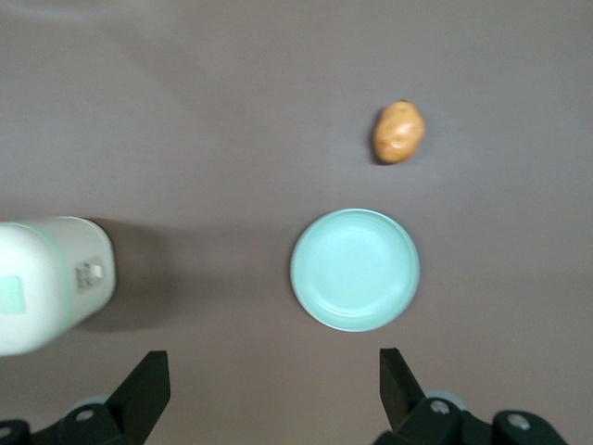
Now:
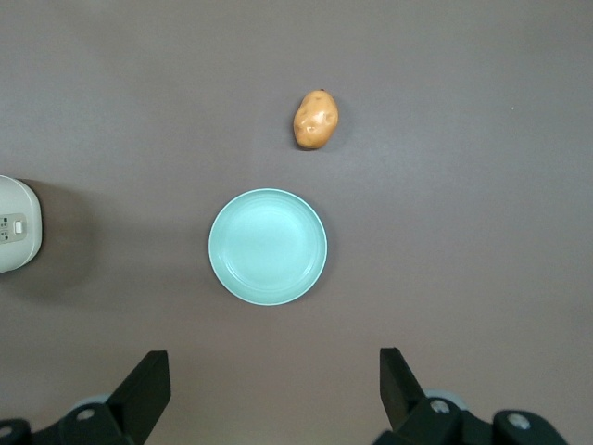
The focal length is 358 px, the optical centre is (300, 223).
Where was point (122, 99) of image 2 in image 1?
[189, 126]
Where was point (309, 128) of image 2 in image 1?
[396, 143]
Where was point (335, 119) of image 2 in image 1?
[423, 131]
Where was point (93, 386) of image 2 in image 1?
[176, 425]
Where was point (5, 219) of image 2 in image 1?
[87, 265]
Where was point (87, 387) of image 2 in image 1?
[171, 427]
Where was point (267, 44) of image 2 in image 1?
[338, 56]
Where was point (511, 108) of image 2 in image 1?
out of view
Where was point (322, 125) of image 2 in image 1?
[409, 139]
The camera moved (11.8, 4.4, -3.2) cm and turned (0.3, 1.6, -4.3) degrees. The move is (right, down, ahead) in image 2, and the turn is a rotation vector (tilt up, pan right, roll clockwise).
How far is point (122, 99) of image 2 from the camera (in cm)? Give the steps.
In image 1: (189, 126)
Lens distortion: small
With the camera's turn undone = (189, 126) rotated by (-0.3, -1.6, 4.3) degrees = (186, 119)
Disparity in x = 186 − 122 = 64 px
Pixels from centre = 186 − 300 = -114 px
Depth = (focal length × move right − pixels from centre × move ahead) / disparity = (358 × 11.8 − (-114) × (-3.2)) / 64 = (4224.4 − 364.8) / 64 = 3859.6 / 64 = 60.3 cm
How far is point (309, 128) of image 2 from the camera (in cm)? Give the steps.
In image 1: (396, 143)
Lens distortion: small
With the camera's turn undone = (396, 143) rotated by (-0.3, -1.6, 4.3) degrees = (391, 153)
Disparity in x = 391 − 309 = 82 px
Pixels from centre = 391 − 300 = 91 px
Depth = (focal length × move right − pixels from centre × move ahead) / disparity = (358 × 11.8 − 91 × (-3.2)) / 82 = (4224.4 − (-291.2)) / 82 = 4515.6 / 82 = 55.1 cm
